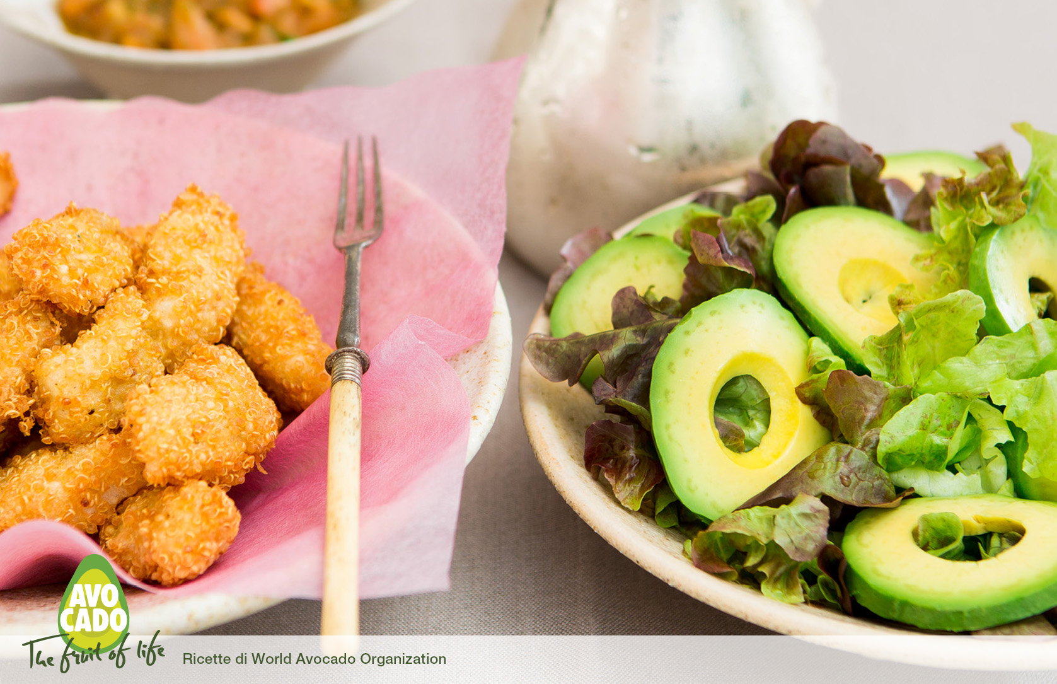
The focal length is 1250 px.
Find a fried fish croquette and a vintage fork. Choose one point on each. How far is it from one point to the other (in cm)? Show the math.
Fried fish croquette: pixel (191, 274), depth ~ 46.7 cm
Vintage fork: pixel (346, 415), depth ~ 41.3 cm
Offset across the image ~ 8.3 cm
Depth offset = 46.7 - 41.3 = 5.4 cm
Straight-line distance = sqrt(offset across the image**2 + depth offset**2) = sqrt(8.3**2 + 5.4**2) = 9.9 cm
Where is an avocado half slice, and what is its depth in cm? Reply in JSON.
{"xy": [699, 385], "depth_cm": 44.0}
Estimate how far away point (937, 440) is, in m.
0.438
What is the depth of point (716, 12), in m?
0.581
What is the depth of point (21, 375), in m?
0.440
